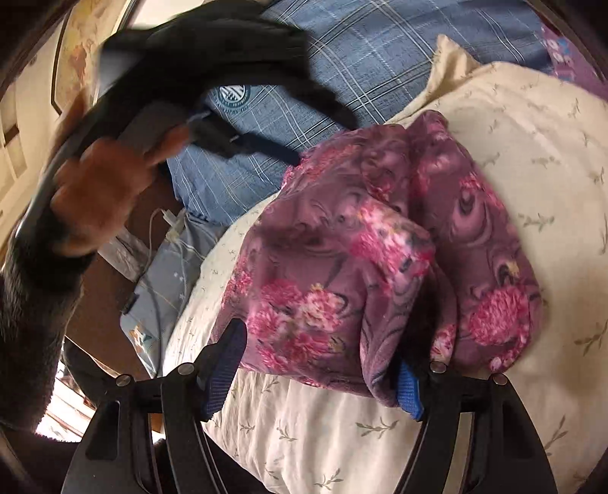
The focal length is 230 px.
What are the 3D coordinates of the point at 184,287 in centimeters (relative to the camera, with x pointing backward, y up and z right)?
(-60.3, -8.1, -35.4)

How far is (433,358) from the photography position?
0.082m

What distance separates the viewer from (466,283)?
8.5cm

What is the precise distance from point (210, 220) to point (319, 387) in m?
0.706

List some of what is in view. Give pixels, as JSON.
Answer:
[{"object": "cream pillow", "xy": [540, 152]}, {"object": "blue plaid bedding", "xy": [380, 57]}]

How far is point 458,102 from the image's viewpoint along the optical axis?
20.2 cm

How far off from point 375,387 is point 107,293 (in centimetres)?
93.4

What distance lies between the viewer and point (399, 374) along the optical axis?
8.3 centimetres

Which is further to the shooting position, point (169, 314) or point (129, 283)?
point (129, 283)

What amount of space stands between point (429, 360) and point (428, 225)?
0.073 metres

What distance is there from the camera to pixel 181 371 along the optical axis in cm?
7.1

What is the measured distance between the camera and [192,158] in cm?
63.5

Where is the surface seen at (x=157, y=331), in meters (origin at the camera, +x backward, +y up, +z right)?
(-0.526, -0.199, -0.413)

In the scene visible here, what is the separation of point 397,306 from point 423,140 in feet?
0.491

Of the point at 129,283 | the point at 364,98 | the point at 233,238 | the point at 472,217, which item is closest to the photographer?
the point at 472,217

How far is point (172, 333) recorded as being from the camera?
1.691 feet

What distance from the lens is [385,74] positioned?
0.947ft

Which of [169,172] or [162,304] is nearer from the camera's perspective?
[162,304]
